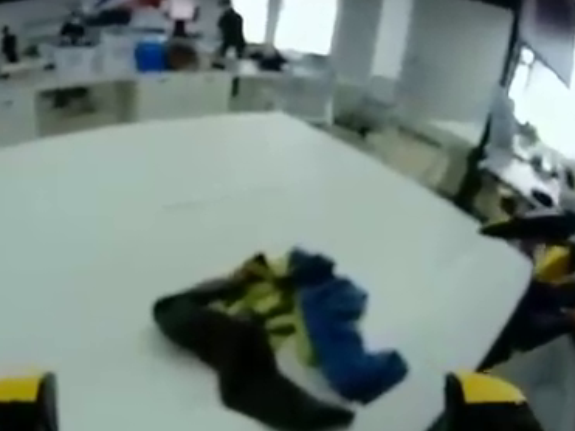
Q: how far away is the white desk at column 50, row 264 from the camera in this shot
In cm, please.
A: 42.2 centimetres.
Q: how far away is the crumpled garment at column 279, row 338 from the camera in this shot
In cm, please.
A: 40.4 centimetres.
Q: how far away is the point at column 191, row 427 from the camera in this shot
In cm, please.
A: 27.8 centimetres.
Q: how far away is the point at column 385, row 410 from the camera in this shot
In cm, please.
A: 33.6 centimetres.
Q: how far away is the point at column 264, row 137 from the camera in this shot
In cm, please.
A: 109.8 centimetres.
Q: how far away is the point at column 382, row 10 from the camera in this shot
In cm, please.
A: 355.6 centimetres.
